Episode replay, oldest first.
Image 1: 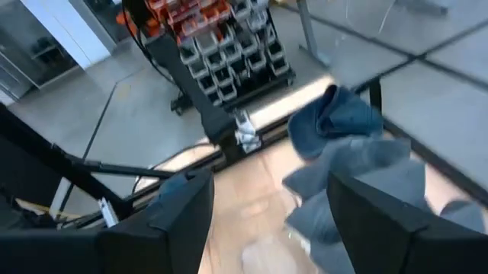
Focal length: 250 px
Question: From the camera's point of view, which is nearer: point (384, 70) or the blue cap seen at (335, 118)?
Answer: the blue cap seen at (335, 118)

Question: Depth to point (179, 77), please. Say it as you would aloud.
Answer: sixty-three centimetres

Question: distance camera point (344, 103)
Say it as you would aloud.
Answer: sixty-four centimetres

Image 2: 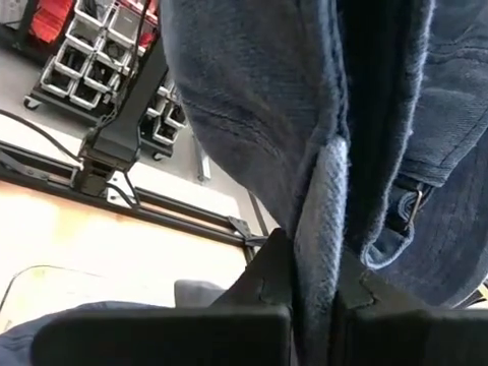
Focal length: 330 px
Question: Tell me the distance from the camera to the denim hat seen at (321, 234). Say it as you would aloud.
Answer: seven centimetres

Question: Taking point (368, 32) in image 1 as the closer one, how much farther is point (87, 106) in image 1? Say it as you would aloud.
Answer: one hundred fifty-five centimetres

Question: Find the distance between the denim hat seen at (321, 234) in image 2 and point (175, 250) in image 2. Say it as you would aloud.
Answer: sixty-two centimetres

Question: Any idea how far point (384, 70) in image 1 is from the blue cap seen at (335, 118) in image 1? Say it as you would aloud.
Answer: one hundred seventy-five centimetres

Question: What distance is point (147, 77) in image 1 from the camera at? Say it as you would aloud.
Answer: four hundred seven centimetres

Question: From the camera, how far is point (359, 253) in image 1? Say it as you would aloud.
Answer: eight centimetres

